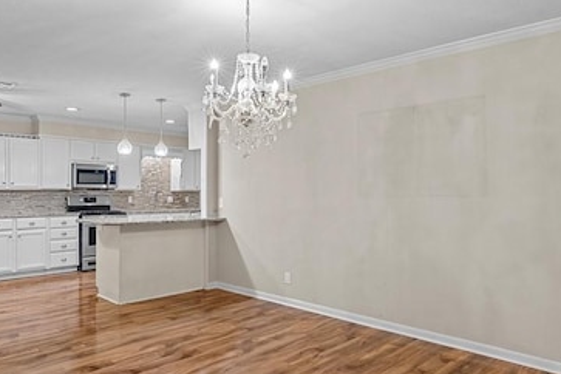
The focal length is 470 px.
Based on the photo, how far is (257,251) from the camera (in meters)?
5.79

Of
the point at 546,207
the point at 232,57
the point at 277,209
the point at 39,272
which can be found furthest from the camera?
the point at 39,272

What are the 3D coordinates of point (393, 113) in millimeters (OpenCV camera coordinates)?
(1046, -694, 4525)

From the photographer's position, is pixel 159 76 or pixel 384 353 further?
pixel 159 76

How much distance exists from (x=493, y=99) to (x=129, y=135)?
6.48 m

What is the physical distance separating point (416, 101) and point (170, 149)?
5.70m

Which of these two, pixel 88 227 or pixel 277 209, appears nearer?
pixel 277 209

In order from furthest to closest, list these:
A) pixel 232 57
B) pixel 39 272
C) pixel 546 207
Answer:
pixel 39 272 > pixel 232 57 > pixel 546 207

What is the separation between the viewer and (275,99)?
3058 mm

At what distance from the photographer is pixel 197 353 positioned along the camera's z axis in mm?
3780

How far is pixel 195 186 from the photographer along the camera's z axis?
9.11 metres

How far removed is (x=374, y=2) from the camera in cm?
313

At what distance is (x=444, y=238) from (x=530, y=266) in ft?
2.24

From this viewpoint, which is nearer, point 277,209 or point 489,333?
point 489,333

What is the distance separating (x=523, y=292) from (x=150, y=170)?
708cm

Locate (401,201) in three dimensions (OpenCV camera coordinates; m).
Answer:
(1.11, 0.14, 4.48)

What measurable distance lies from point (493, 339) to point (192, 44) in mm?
3464

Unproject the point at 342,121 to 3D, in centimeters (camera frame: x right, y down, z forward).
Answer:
(62, -68, 492)

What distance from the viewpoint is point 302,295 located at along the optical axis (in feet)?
17.4

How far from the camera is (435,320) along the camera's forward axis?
168 inches

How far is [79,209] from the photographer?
7.69 m

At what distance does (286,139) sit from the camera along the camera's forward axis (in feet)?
17.9

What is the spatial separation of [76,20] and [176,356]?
106 inches
